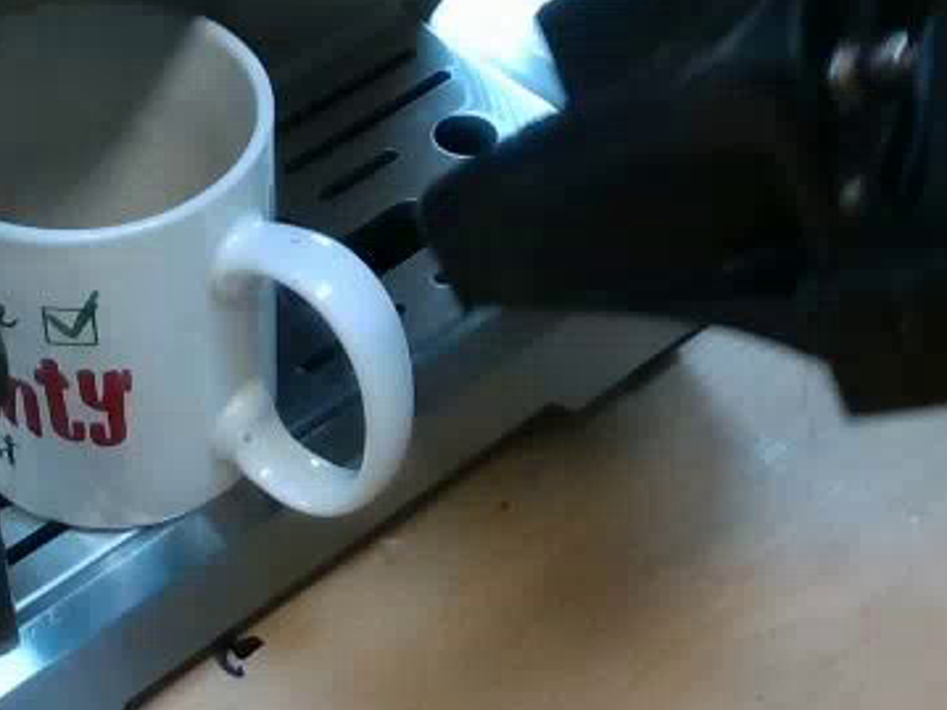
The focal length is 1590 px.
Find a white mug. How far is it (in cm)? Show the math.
Position in the image: (109, 130)
Opposite edges: (146, 5), (211, 497)
Size in the image = √((211 - 146)² + (497 - 5)²) = 496 px
Physical size ≈ 11.2 cm
Depth = focal length · physical size / size in the image = 1590 · 11.2 / 496 = 35.9 cm
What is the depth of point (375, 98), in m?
0.480
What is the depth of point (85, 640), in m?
0.366
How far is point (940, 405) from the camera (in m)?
0.182
